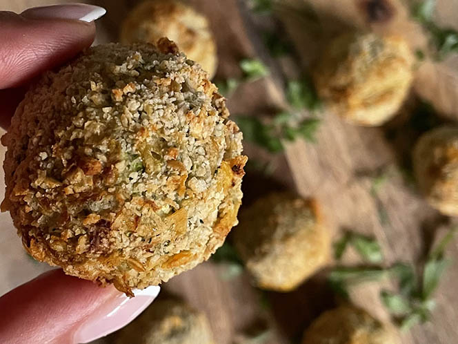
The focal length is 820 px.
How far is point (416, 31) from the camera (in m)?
0.229
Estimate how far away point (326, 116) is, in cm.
22.7
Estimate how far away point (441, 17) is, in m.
0.228
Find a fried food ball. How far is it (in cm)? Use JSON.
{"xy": [123, 166], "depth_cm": 13.3}
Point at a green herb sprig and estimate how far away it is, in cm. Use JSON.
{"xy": [404, 275], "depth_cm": 22.6}
